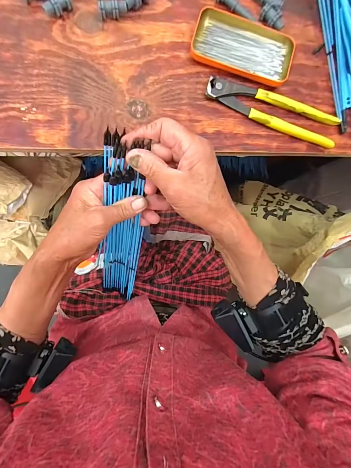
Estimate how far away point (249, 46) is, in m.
0.36
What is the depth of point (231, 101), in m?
0.36
